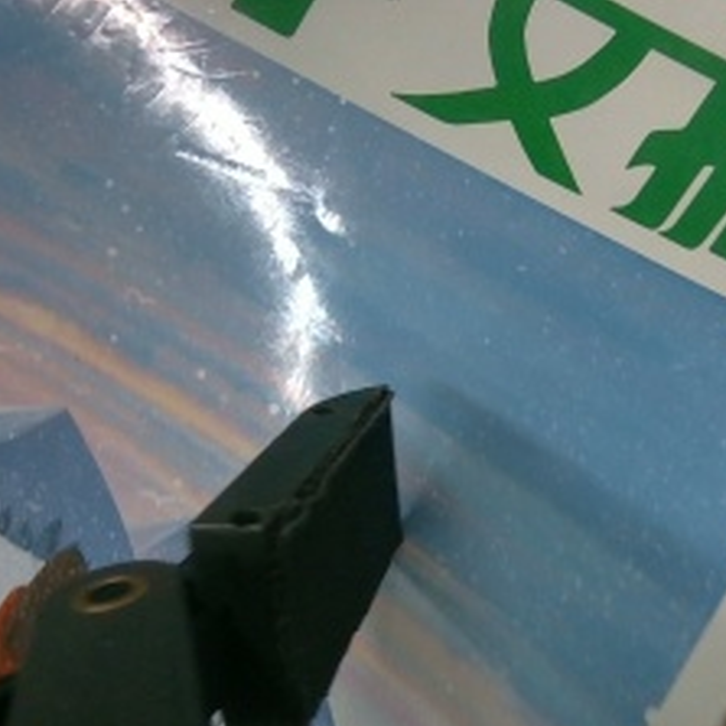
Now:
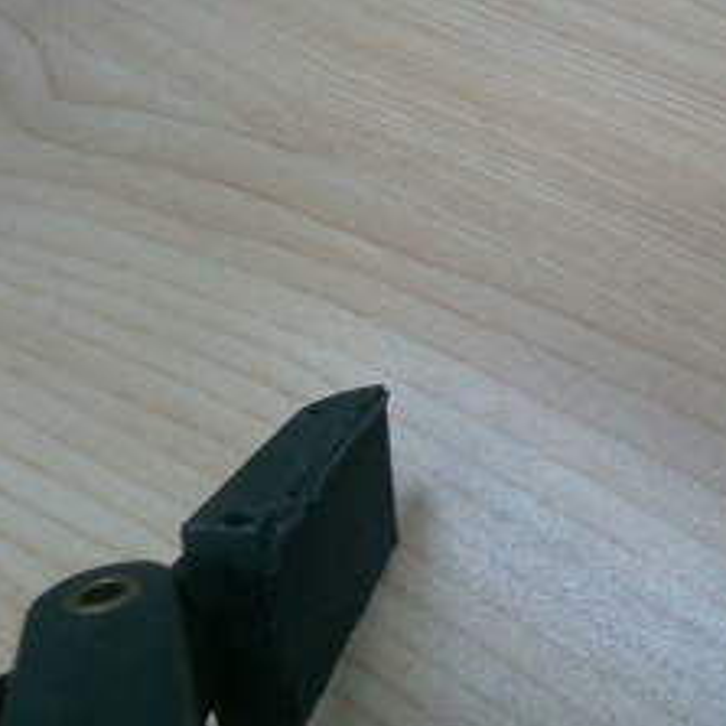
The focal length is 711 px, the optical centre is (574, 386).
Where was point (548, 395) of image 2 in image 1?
out of view
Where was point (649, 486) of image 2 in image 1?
out of view
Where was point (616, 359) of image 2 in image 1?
out of view
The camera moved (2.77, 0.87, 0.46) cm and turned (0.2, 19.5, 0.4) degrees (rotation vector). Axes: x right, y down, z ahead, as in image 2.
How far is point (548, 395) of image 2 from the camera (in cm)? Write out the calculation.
Same point in image 1: out of view, so can't triangulate
Estimated depth ≈ 11.7 cm
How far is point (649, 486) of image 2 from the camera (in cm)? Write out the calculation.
Same point in image 1: out of view, so can't triangulate
Estimated depth ≈ 10.9 cm
